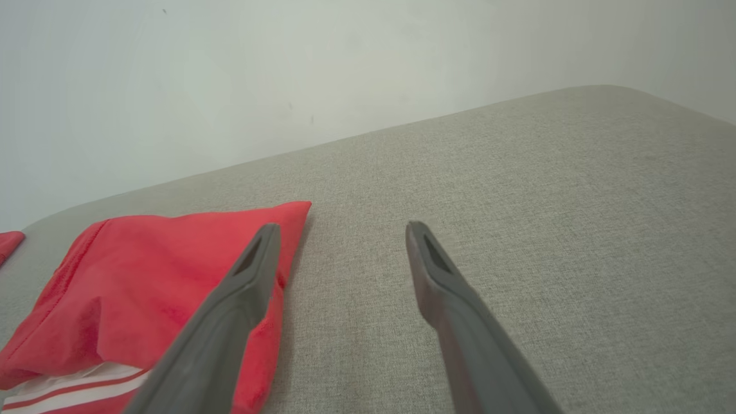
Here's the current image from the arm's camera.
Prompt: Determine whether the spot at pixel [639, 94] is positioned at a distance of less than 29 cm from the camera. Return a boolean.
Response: False

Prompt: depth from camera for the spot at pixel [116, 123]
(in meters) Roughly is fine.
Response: 0.62 m.

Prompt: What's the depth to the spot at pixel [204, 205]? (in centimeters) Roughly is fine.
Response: 36 cm.

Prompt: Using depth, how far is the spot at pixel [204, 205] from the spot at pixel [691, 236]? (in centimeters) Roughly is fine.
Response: 42 cm.

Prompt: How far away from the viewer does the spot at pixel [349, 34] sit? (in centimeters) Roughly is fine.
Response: 55 cm.

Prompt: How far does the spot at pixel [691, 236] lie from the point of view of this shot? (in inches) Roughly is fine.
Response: 7 in.

